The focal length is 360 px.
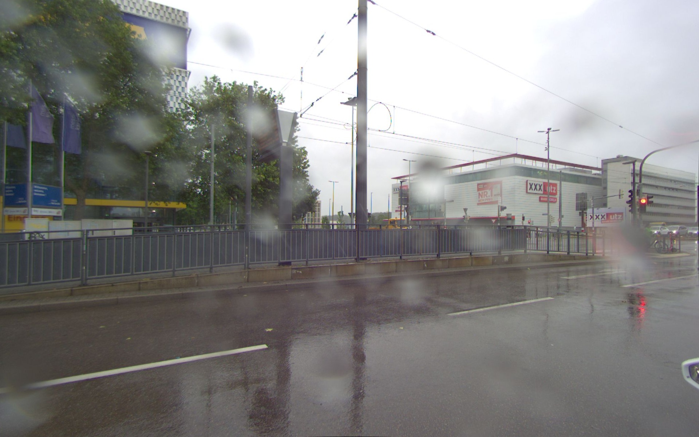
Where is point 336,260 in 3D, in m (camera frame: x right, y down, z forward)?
(-0.38, 0.93, 8.94)

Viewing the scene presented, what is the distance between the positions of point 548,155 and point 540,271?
4206 cm

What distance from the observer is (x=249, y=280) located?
7.63 m

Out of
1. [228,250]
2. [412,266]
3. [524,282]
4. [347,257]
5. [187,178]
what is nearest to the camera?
[228,250]

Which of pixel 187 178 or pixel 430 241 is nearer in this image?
pixel 430 241

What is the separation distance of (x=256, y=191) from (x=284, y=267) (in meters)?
28.9

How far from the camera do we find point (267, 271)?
7.87 metres

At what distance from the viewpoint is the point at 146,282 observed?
672 centimetres

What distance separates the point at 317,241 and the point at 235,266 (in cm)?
201

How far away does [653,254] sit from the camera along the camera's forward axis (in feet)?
57.8

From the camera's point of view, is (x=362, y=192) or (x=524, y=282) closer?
(x=362, y=192)

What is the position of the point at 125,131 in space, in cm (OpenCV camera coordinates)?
(-1844, -701, 2919)

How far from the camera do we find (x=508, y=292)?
40.3ft

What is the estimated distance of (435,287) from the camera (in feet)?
34.7

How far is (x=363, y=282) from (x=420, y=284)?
222 centimetres

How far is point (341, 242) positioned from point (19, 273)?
6116 millimetres

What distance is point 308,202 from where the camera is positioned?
2275 inches

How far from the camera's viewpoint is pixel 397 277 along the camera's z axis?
9.14 m

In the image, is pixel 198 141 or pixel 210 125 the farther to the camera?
pixel 198 141

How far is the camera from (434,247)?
10.7m

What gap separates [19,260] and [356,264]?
6.44 meters

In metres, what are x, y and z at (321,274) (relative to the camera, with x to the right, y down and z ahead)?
(-0.73, 1.21, 8.53)

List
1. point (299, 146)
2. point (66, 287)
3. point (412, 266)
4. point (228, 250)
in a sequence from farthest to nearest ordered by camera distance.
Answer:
point (299, 146)
point (412, 266)
point (228, 250)
point (66, 287)
